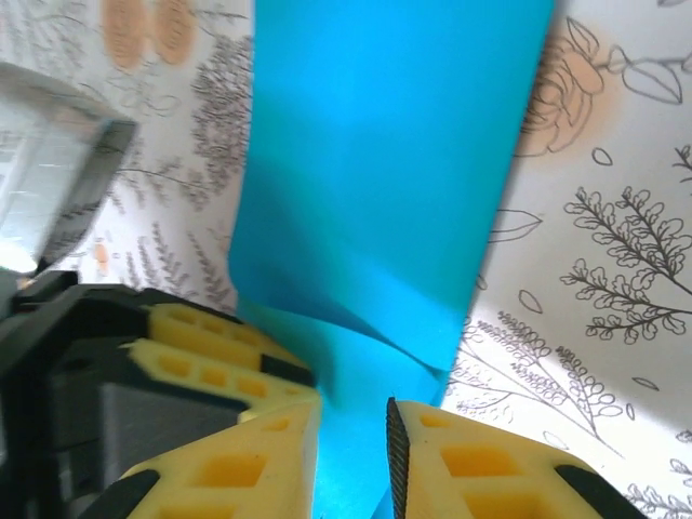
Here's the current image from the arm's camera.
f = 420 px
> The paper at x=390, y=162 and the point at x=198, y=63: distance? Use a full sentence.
Going straight from the paper at x=390, y=162 to the point at x=198, y=63 covers 9.7 cm.
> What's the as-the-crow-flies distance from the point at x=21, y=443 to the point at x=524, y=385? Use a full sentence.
Taking depth into account, the point at x=21, y=443 and the point at x=524, y=385 are 12.3 cm apart.
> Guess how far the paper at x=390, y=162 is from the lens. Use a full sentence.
From the viewpoint of this photo, the paper at x=390, y=162 is 12.0 cm away.
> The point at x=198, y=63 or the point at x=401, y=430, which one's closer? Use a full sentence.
Looking at the point at x=401, y=430 and the point at x=198, y=63, the camera sits closer to the point at x=401, y=430.
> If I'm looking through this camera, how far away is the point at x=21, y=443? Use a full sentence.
The picture puts the point at x=21, y=443 at a depth of 9.6 cm.
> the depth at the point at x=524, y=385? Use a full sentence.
The range from the camera to the point at x=524, y=385 is 11.0 cm.
